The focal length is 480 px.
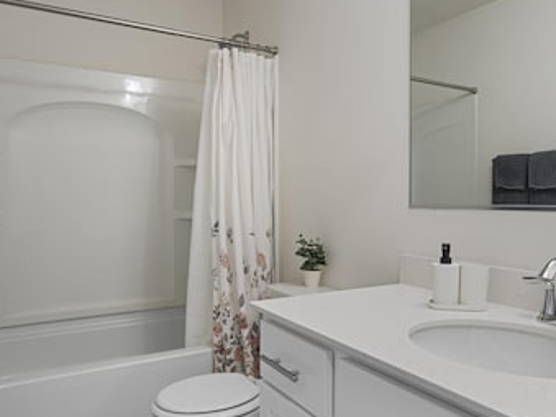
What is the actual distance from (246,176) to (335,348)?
4.66ft

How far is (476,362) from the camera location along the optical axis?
1.10 m

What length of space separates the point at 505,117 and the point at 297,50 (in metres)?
1.23

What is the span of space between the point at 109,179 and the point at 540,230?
235 centimetres

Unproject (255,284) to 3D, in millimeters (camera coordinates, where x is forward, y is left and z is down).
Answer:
(2290, 99, 357)

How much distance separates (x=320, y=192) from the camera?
2119 mm

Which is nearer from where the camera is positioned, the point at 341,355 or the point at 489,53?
the point at 341,355

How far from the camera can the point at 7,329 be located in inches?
102

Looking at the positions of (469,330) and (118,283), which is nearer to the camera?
(469,330)

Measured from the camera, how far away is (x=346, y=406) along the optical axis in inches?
37.7

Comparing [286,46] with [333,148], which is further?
[286,46]

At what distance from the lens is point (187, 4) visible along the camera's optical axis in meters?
3.13

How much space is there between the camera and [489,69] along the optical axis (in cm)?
134

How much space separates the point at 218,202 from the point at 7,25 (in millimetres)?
1581

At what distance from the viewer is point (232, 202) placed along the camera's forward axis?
2.27 meters

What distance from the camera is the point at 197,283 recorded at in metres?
2.32

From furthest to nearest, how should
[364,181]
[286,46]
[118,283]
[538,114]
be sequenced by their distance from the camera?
[118,283], [286,46], [364,181], [538,114]

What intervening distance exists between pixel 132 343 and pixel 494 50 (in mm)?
2438

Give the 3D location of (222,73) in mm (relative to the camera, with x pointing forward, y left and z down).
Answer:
(2316, 257, -648)

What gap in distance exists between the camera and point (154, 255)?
296cm

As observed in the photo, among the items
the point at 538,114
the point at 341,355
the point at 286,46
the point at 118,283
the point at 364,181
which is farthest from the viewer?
the point at 118,283

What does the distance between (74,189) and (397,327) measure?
7.38 ft

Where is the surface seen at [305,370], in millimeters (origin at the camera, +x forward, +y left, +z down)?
(1096, -67, 366)
